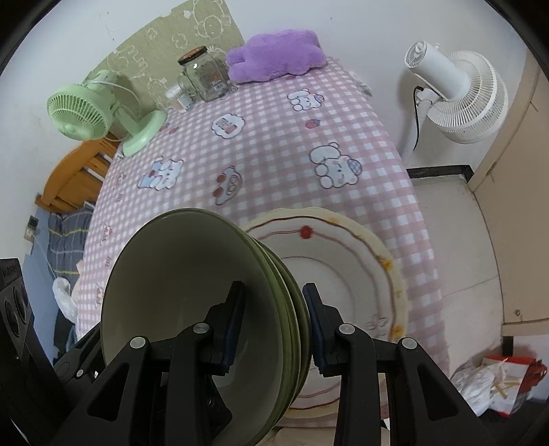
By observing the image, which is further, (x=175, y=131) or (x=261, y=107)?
(x=175, y=131)

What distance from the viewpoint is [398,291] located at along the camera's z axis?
0.492 feet

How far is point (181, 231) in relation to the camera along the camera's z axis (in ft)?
0.356

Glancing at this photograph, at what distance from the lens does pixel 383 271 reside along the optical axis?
0.522ft

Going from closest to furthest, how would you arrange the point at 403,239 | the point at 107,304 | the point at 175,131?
the point at 107,304 → the point at 403,239 → the point at 175,131

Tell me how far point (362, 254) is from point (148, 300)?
172 millimetres

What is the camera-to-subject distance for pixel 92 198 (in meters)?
0.818

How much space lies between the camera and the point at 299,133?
305 millimetres

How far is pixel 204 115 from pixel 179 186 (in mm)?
198

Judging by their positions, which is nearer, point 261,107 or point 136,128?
point 261,107

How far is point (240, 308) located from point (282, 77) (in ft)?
1.616

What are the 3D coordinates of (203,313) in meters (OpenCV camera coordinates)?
(-0.047, 0.053, 0.132)

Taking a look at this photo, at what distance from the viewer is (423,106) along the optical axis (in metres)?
0.365

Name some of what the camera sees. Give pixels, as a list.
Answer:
- white floor fan [456, 93]
- wooden chair [76, 178]

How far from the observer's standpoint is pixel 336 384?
0.137 m

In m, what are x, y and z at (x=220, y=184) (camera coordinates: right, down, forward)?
(-0.081, -0.079, 0.312)

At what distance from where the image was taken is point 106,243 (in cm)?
36.4

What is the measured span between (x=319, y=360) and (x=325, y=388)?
0.110 m
